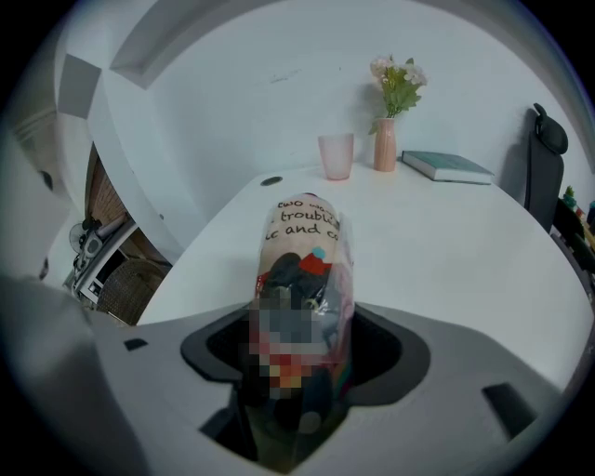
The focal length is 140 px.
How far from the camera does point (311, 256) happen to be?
89 millimetres

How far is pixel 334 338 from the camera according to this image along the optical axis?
0.071m

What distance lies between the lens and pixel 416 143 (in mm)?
317

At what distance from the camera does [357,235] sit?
0.578ft

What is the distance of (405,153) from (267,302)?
508 millimetres

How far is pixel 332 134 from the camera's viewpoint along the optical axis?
364 mm

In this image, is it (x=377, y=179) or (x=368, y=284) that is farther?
(x=377, y=179)

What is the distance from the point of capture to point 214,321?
68 millimetres

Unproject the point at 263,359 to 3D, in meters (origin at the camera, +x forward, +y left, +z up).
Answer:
(0.063, 0.020, -0.071)

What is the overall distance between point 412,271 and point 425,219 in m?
0.105

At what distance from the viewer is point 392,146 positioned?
26.9 cm

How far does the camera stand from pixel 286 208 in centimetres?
10.5

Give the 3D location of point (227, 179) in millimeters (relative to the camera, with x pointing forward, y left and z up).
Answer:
(522, 294, 227)

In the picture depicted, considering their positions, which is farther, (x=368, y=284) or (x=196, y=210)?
(x=196, y=210)

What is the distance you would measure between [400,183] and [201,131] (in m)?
0.660

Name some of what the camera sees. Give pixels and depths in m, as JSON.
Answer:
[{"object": "folded umbrella", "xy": [306, 233], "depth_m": 0.095}]

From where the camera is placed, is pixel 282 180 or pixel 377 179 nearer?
pixel 377 179

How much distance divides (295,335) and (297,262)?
0.043 metres
